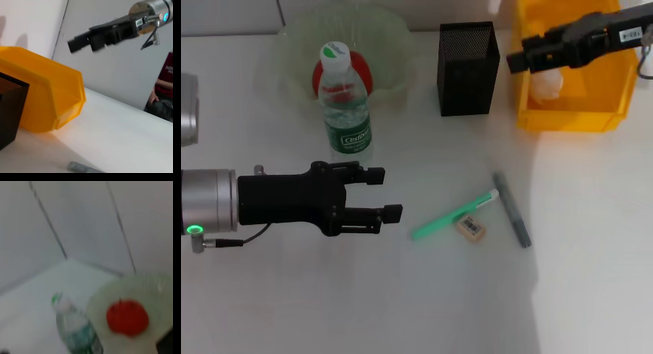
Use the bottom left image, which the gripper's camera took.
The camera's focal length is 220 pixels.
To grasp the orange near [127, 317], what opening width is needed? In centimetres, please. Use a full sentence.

The width across the orange near [127, 317] works out to 8.5 cm.

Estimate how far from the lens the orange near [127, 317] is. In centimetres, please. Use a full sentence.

From the viewpoint of this photo, the orange near [127, 317] is 43.2 cm away.

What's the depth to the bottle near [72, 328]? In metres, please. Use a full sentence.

From where the picture was taken, the bottle near [72, 328] is about 0.362 m away.

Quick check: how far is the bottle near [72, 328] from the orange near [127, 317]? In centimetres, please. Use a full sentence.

The vector from the bottle near [72, 328] to the orange near [127, 317] has a length of 12.7 cm.

